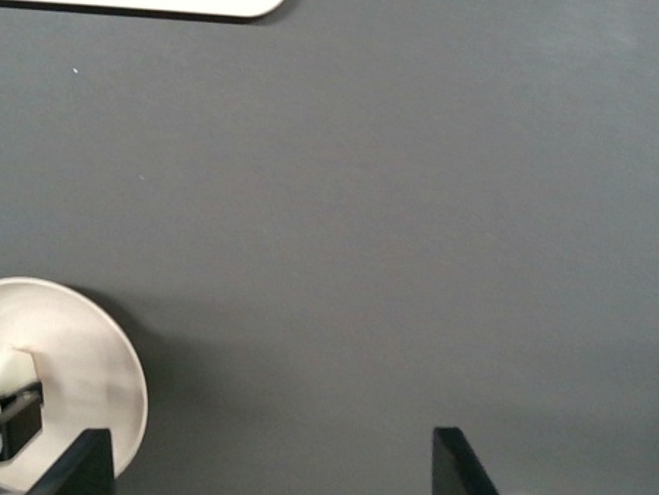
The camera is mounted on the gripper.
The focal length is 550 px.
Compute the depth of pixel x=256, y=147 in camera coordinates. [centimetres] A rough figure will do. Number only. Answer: 43
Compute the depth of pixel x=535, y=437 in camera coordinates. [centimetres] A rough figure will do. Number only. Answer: 46
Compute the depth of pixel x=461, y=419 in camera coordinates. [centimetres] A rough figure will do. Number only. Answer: 46
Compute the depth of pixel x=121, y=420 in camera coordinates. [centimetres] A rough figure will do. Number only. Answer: 46
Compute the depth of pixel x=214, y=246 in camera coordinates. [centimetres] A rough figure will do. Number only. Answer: 44
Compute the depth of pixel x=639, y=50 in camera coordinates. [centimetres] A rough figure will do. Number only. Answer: 40
